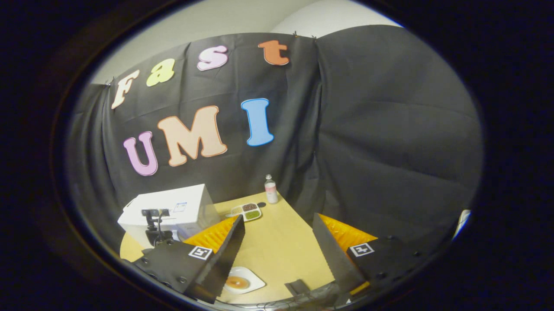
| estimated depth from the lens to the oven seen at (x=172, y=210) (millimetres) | 353 |
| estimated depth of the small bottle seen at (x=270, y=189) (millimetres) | 728 |
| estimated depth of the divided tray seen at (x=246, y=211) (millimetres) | 703 |
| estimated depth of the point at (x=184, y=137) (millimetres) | 638 |
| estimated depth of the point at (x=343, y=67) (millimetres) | 578 |
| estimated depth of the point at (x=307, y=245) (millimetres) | 428 |
